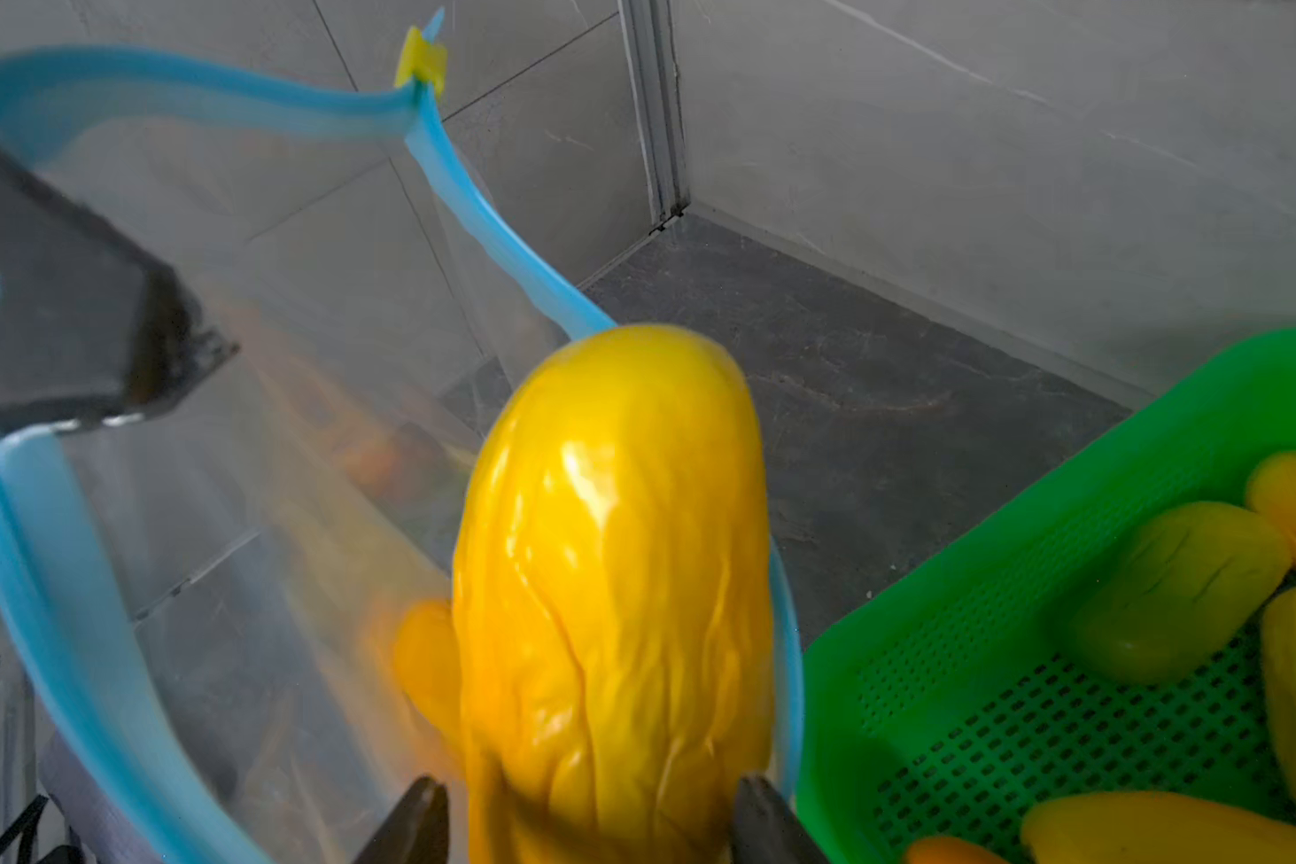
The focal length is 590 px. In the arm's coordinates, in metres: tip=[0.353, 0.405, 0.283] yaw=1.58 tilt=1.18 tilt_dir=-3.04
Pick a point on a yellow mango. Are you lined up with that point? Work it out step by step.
Yellow mango: pixel (607, 620)
Going straight down, the gripper lands at: (603, 802)
Offset right in the image ≈ 0.006 m
Offset up in the image ≈ 0.014 m
Image right, in the arm's axes = (cos(yaw), sin(yaw)) = (cos(1.58), sin(1.58)) = (-0.009, 1.000)
Image up, in the arm's axes = (-sin(yaw), cos(yaw)) = (-1.000, -0.009)
Move = offset right · image right + offset up · image up = 0.006 · (-0.009, 1.000) + 0.014 · (-1.000, -0.009) = (-0.014, 0.006) m
Target = tip + move = (0.353, 0.405) + (-0.014, 0.006) = (0.339, 0.411) m
Distance to move = √((-0.014)² + 0.006²) = 0.015 m
Lined up (within 0.02 m)? 0.015 < 0.02, so yes
